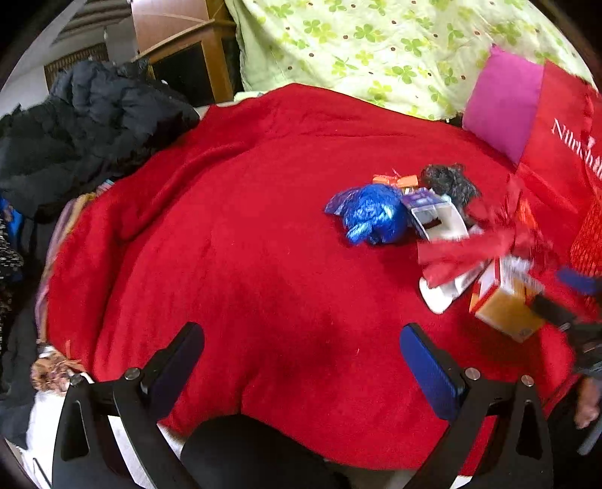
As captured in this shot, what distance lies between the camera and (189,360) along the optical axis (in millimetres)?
87

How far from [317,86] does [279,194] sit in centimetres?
67.7

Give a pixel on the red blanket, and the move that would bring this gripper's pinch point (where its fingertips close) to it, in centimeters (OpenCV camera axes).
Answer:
(245, 263), offset (-6.4, -2.8, 13.4)

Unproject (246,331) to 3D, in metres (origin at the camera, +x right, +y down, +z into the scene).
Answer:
(-0.053, 0.072, 0.215)

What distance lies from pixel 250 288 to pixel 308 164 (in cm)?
26.4

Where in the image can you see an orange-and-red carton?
(504,305)

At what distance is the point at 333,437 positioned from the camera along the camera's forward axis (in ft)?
0.50

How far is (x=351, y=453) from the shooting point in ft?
0.46

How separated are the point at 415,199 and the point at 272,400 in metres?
0.24

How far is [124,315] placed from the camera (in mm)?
244

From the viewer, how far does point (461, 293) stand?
0.20 metres

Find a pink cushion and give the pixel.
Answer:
(500, 105)

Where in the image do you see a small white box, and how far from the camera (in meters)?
(438, 222), 0.186 meters

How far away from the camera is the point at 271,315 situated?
0.22 m

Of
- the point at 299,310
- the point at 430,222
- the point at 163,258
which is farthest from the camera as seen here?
the point at 163,258

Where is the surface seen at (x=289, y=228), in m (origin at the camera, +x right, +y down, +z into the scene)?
(-0.013, -0.038, 0.294)

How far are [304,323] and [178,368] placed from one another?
0.488 feet

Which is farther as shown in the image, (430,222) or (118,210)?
(118,210)

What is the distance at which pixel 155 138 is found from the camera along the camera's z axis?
40.2 centimetres

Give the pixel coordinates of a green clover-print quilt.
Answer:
(376, 49)

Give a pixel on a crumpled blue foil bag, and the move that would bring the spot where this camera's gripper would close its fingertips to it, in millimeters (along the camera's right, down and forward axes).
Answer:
[371,218], offset (75, -76, 102)

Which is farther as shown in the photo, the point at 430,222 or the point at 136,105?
the point at 136,105

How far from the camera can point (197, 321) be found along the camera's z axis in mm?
226
